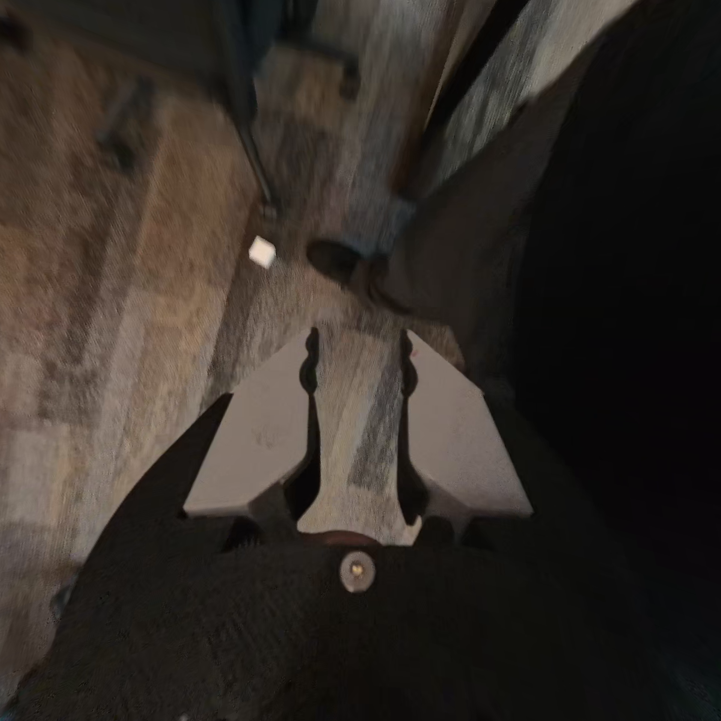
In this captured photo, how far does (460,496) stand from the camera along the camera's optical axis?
6.5cm

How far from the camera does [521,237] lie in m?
0.175

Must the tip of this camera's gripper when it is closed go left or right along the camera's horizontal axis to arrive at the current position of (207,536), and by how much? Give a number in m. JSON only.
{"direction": "left", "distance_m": 0.029}

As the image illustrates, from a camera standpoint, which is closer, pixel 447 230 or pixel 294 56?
pixel 447 230

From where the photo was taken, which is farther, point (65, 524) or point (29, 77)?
point (65, 524)

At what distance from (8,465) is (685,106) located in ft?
4.611

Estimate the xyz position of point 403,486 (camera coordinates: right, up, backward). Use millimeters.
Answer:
(11, -32, -76)

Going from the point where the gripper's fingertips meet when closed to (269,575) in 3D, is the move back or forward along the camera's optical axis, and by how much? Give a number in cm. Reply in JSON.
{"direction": "back", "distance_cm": 10.3}

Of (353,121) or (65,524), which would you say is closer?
(353,121)

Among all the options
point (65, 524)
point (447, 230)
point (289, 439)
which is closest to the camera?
point (289, 439)

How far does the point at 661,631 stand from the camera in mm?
105

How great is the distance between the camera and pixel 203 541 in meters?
0.057

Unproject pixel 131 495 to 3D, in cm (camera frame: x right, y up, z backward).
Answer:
(-4.9, -2.9, -6.5)

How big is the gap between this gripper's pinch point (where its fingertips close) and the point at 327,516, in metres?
1.023

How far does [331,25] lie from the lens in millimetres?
792

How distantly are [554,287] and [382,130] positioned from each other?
0.939 metres

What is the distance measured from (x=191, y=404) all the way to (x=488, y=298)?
93.1cm

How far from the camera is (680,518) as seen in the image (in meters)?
0.096

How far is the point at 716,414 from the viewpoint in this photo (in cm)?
8.7

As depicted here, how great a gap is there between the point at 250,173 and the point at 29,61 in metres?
0.549

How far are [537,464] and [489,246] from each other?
0.582 ft

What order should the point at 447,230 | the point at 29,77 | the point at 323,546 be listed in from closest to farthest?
the point at 323,546 < the point at 447,230 < the point at 29,77

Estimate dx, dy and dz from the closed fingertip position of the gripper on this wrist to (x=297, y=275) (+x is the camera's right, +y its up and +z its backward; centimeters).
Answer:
(-18.3, 23.3, -72.9)

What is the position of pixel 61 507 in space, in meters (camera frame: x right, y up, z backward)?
(-0.895, -0.440, -0.905)

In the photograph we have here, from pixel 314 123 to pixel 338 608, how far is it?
3.422ft

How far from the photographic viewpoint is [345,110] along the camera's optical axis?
828 millimetres

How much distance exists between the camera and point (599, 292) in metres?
0.116
